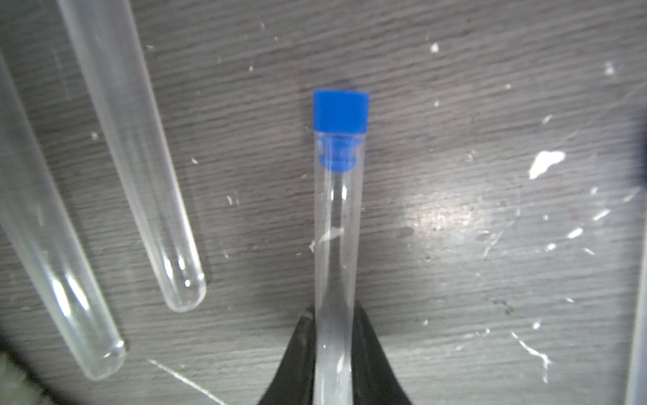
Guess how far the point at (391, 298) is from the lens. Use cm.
It's 8.9 centimeters away.
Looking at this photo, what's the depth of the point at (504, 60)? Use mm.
63 millimeters or so.
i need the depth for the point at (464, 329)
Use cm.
It's 9.1 centimeters away.
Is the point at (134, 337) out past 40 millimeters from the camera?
yes
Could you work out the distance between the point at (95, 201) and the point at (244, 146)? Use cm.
About 6.2 centimeters apart.
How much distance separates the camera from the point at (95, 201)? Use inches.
Roughly 3.3 inches from the viewpoint.
